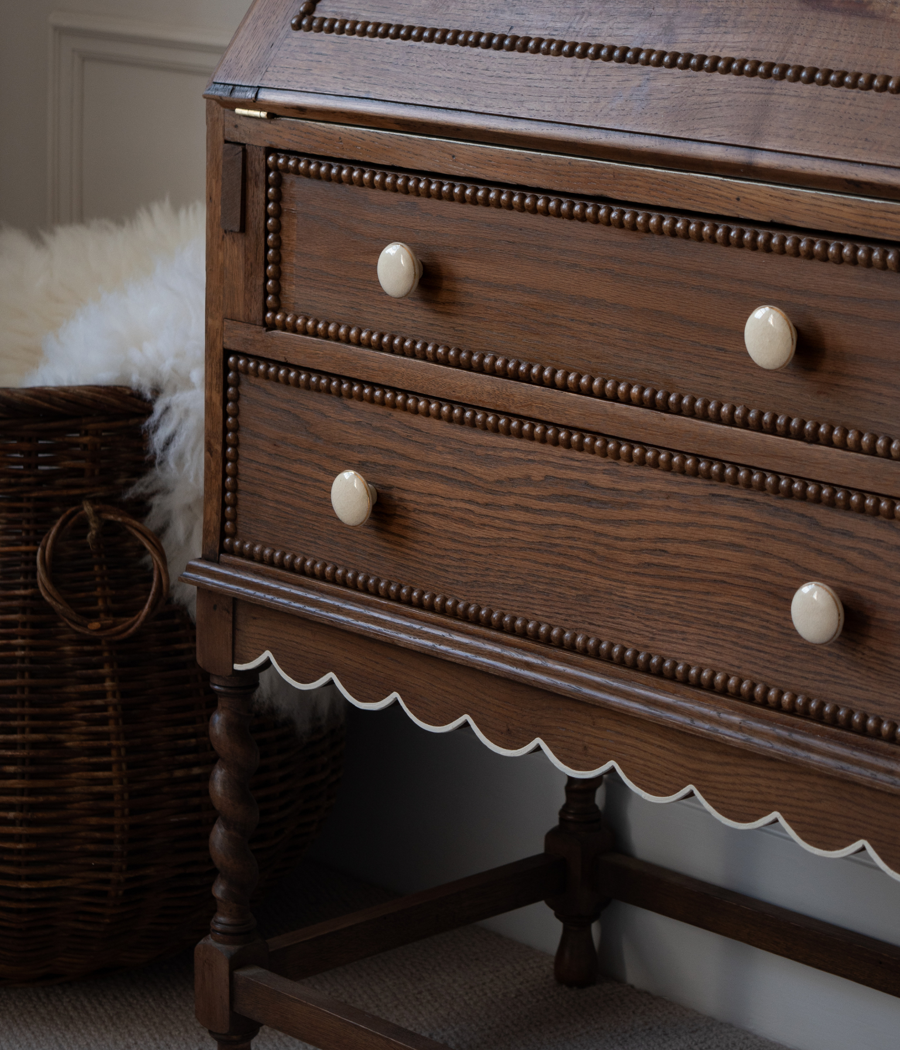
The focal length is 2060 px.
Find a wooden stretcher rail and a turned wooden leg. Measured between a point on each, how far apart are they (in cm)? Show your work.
Wooden stretcher rail: pixel (416, 917), depth ≈ 177.8 cm
Turned wooden leg: pixel (580, 881), depth ≈ 193.6 cm
Offset in the image plane ≈ 15.2 cm
Depth offset = 193.6 - 177.8 = 15.8 cm
Straight-line distance = √(offset in the image plane² + depth offset²) = √(15.2² + 15.8²) = 21.9 cm
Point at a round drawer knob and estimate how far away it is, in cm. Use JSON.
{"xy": [770, 337], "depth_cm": 131.2}
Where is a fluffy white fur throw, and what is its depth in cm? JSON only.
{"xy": [135, 347], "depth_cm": 173.6}
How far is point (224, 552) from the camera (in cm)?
159.3
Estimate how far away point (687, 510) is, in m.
1.381
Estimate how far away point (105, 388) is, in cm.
171.3
